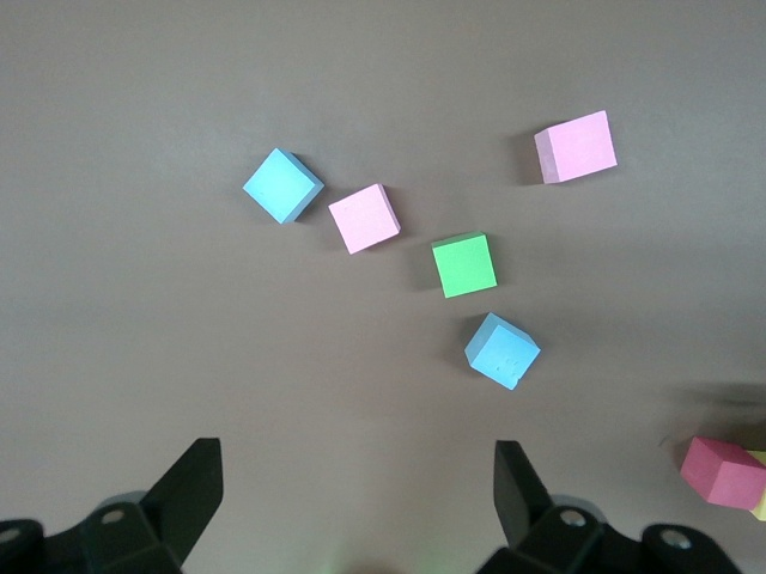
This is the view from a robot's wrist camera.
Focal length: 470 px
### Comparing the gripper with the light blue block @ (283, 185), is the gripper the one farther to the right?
yes

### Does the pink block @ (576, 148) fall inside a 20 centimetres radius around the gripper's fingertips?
no

